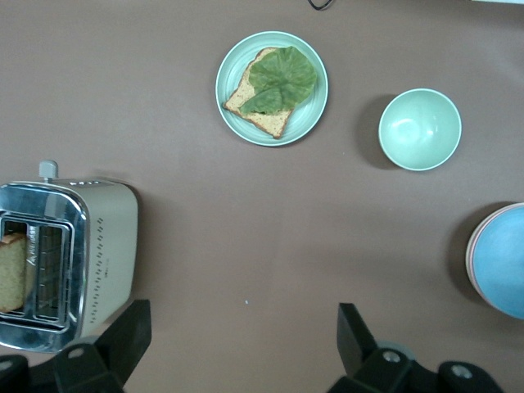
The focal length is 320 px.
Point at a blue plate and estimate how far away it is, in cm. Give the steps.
Pixel: (306, 115)
Endpoints: (246, 139), (297, 38)
Span in the image = √((297 − 246)² + (139 − 38)²) = 113 px
Actual span ≈ 19.6 cm
Distance from the camera = focal length × actual span ÷ span in the image = 320 × 19.6 ÷ 113 = 55.5 cm
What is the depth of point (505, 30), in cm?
54.9
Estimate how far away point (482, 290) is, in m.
0.55
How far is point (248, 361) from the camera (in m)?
0.63
